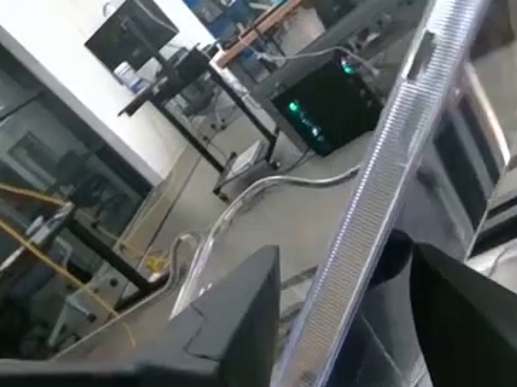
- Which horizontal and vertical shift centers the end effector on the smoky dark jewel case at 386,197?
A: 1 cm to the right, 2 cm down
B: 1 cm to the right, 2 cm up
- B
